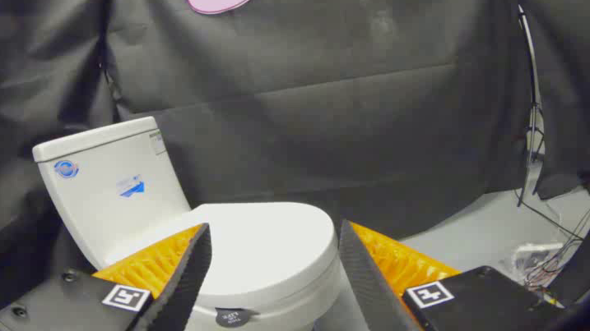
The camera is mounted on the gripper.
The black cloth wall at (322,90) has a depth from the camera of 743 mm.
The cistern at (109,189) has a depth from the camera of 512 mm.
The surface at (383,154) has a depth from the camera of 795 mm.
